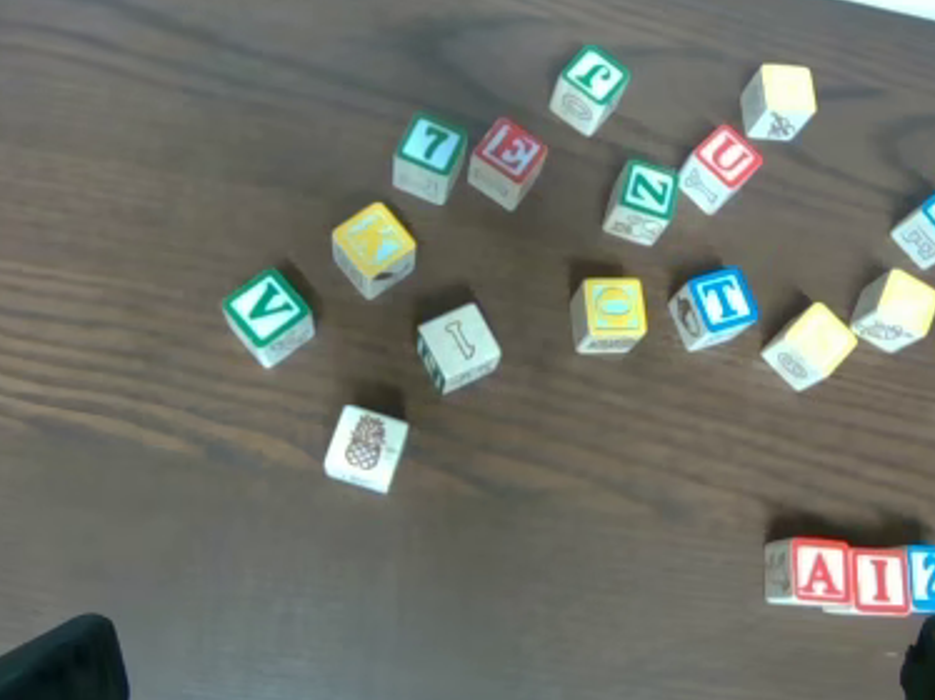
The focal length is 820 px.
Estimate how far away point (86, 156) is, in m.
0.413
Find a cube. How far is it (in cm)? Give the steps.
Position in the image: (721, 163)
Endpoints: (689, 196), (745, 140)
Apparent span = sqrt((745 - 689)**2 + (196 - 140)**2) = 79 px
True span ~ 4.2 cm
Distance = focal length * true span / apparent span = 820 * 4.2 / 79 = 43.6 cm
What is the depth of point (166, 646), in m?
0.355
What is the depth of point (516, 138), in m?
0.419
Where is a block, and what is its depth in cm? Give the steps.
Position in the image: (266, 311)
Endpoints: (246, 286), (294, 350)
Apparent span = sqrt((294 - 246)**2 + (350 - 286)**2) = 80 px
True span ~ 3.7 cm
Distance = focal length * true span / apparent span = 820 * 3.7 / 80 = 37.9 cm
